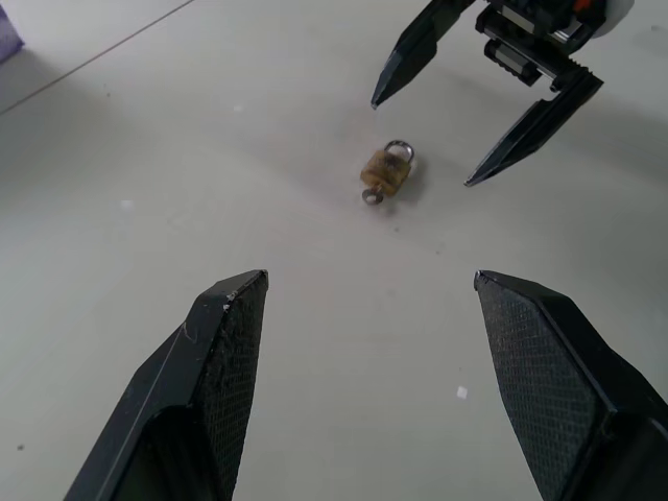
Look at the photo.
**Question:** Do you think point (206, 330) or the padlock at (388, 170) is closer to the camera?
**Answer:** point (206, 330)

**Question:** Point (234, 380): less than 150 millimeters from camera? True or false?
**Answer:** True.

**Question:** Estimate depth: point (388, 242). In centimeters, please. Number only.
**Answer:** 22.3

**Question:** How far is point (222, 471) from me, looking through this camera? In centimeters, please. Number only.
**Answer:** 6.8

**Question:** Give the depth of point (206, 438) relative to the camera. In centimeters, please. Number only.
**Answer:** 6.2

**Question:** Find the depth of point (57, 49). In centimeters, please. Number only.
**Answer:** 26.9

